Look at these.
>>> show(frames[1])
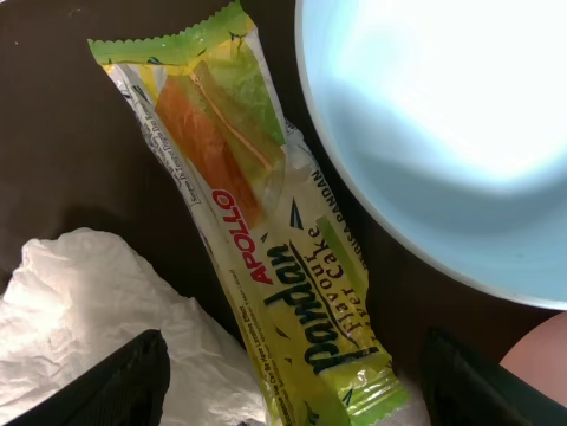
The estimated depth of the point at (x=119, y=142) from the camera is 5.0 inches.
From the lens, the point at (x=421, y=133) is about 5.0 inches away.
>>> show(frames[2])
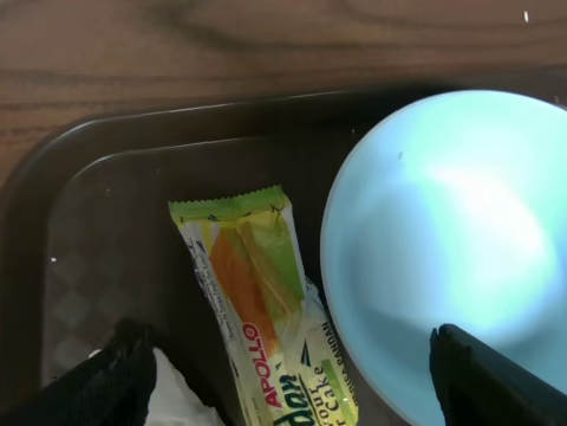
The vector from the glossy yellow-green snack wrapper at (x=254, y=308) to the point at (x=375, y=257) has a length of 2.2 inches.
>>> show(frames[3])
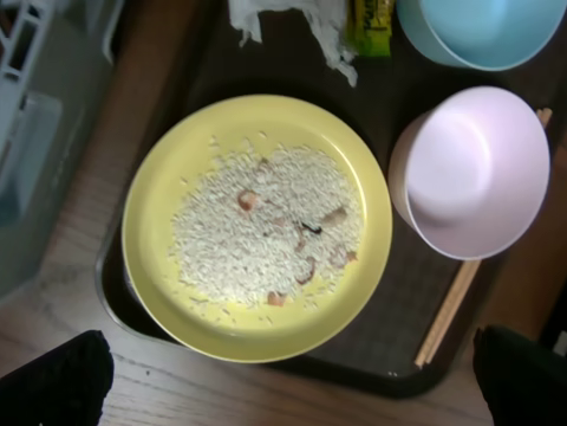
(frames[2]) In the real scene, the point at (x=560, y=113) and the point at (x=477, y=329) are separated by 3.5 inches, point to point.
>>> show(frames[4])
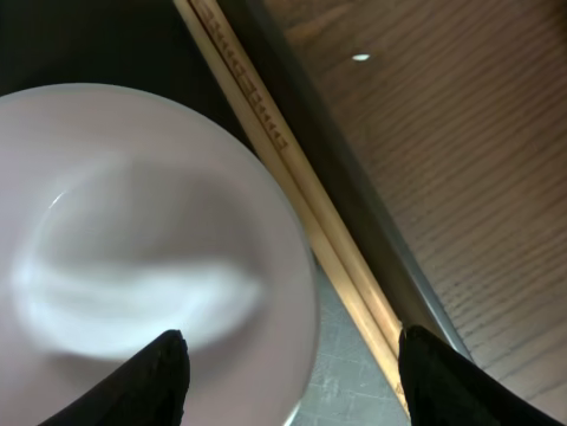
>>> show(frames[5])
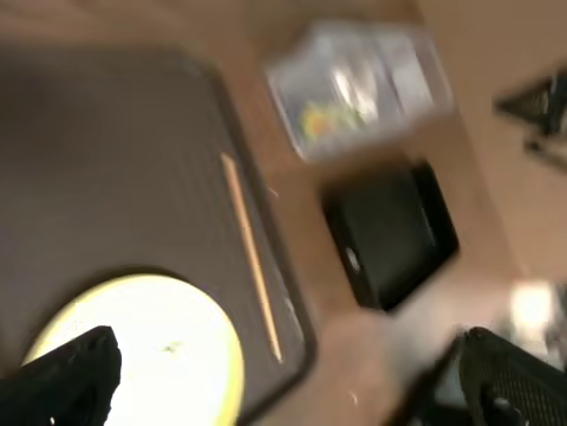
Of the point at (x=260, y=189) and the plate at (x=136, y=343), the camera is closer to the plate at (x=136, y=343).
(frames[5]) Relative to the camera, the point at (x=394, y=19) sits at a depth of 32.3 inches.
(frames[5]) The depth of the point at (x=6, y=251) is 11.9 inches.
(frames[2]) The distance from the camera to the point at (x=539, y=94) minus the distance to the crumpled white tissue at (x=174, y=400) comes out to 2.3 inches.
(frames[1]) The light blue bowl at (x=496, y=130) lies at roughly 5.0 inches from the camera.
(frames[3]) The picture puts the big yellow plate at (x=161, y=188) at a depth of 10.0 inches.
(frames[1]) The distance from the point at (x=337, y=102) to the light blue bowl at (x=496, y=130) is 2.2 inches.
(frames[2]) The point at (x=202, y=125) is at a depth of 7.3 inches.
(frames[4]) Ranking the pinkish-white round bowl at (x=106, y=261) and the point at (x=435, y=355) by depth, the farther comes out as the pinkish-white round bowl at (x=106, y=261).
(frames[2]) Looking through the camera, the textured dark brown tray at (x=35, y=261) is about 6.5 inches away.
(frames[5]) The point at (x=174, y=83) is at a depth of 17.2 inches.
